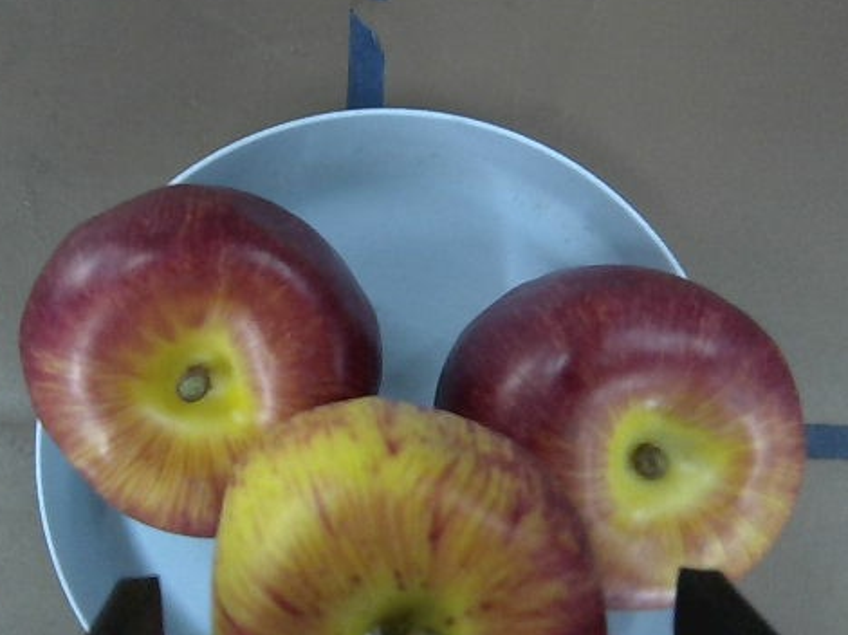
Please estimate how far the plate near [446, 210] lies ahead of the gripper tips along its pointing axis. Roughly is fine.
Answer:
3 in
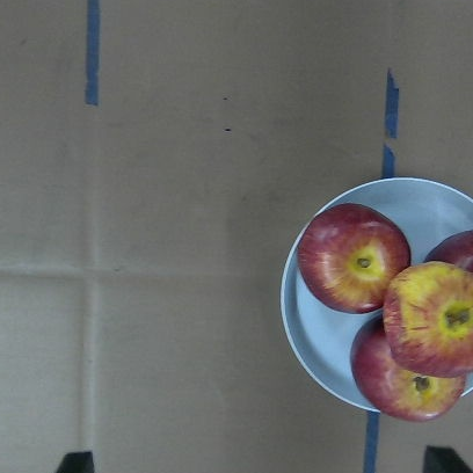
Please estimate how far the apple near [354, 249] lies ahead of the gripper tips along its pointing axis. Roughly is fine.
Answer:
8 in
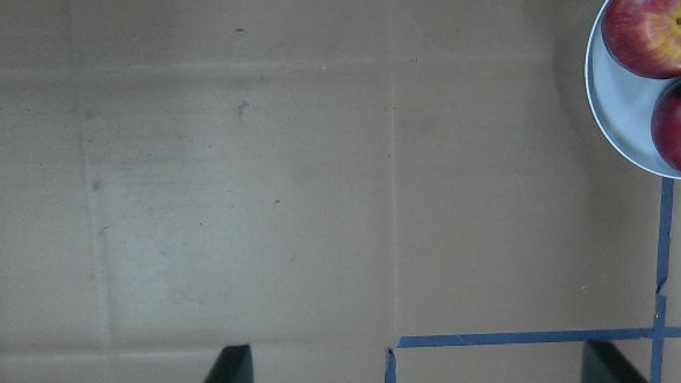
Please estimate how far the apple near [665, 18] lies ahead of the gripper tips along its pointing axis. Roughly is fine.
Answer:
9 in
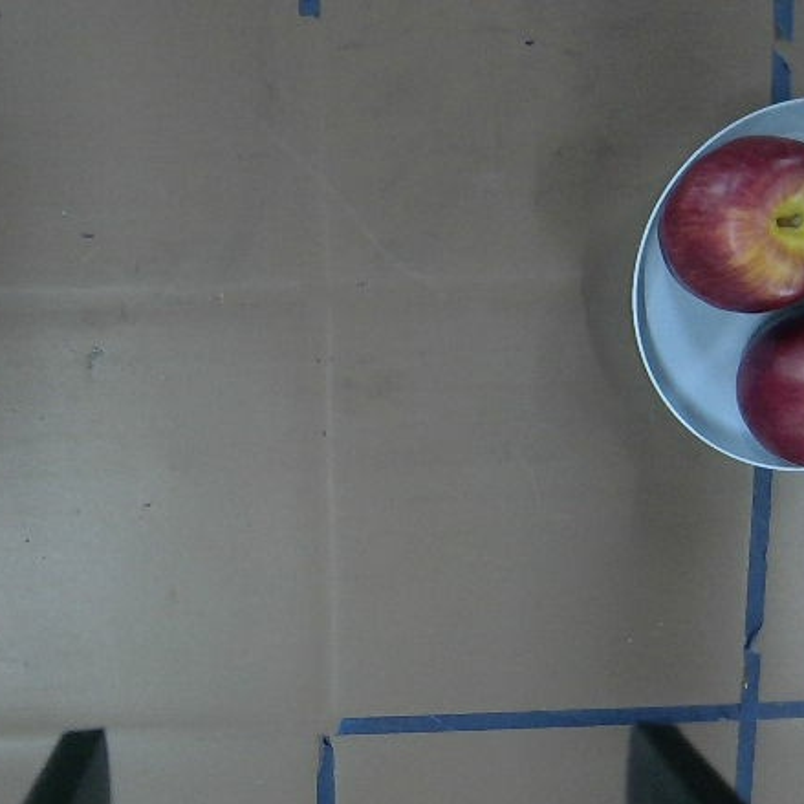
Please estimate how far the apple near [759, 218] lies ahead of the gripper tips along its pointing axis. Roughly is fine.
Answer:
9 in
